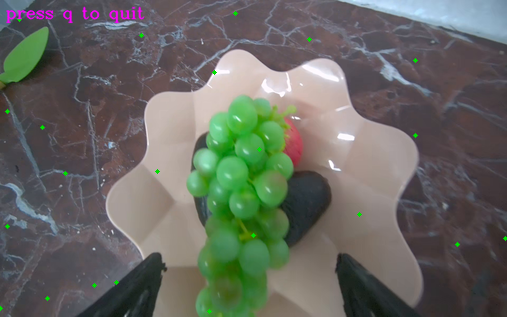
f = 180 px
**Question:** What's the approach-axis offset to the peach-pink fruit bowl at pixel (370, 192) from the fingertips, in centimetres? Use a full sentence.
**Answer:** Depth-wise, along the approach, the peach-pink fruit bowl at pixel (370, 192) lies in front of the fingers by 6.7 cm.

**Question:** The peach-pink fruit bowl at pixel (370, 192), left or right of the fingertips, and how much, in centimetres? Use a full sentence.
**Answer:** Relative to the jaws, the side-to-side position of the peach-pink fruit bowl at pixel (370, 192) is 11.2 cm to the right.

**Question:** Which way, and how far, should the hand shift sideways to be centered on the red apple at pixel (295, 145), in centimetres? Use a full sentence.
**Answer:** The side offset from the fingertips to the red apple at pixel (295, 145) works out to 4.7 cm to the right.

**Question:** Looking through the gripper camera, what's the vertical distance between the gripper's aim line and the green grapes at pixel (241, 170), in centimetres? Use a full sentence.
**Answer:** From the hand camera's perspective, the green grapes at pixel (241, 170) are offset from the gripper centerline by 3.6 cm up.

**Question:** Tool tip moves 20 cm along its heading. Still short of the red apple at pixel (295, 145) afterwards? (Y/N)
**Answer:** N

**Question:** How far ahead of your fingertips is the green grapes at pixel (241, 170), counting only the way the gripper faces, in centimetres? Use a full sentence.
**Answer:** The green grapes at pixel (241, 170) lie ahead of the gripper tips, along the gripper axis, by 2.8 cm.

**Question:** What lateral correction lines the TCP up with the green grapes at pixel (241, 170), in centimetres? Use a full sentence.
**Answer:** For the fingers to line up with the green grapes at pixel (241, 170), the hand should shift 0.2 cm to the left.

